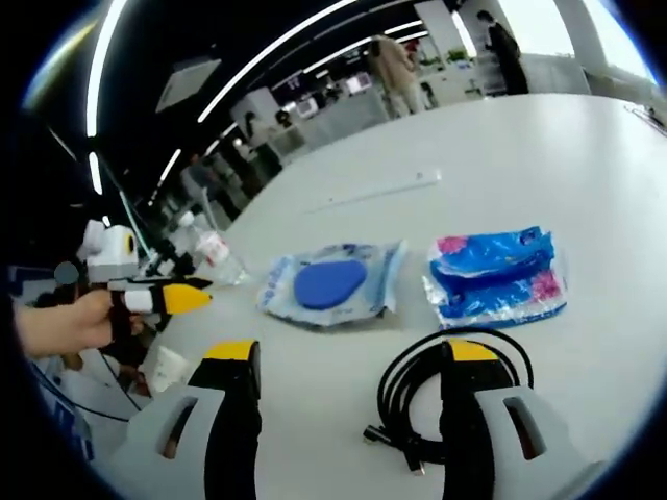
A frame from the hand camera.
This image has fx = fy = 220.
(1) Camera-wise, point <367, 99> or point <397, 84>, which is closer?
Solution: point <367, 99>
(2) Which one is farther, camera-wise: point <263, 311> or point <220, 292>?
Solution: point <220, 292>
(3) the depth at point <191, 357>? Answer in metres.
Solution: 0.302
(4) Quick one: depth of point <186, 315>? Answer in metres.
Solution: 0.436
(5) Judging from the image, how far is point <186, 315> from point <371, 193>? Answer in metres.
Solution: 0.542
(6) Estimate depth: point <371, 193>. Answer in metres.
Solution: 0.421
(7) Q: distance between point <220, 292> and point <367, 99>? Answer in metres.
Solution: 1.011
